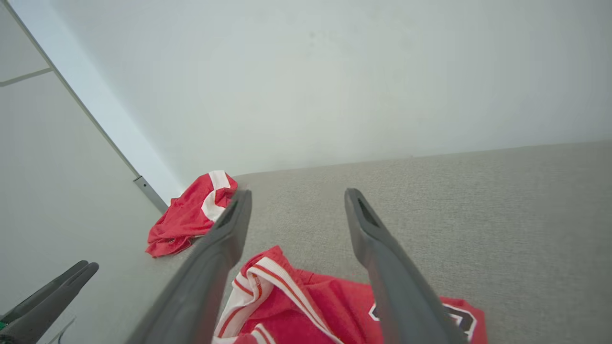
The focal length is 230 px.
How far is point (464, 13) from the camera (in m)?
0.386
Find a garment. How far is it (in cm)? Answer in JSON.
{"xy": [185, 222], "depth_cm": 43.0}
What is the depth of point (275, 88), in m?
0.632
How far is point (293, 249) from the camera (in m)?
0.305
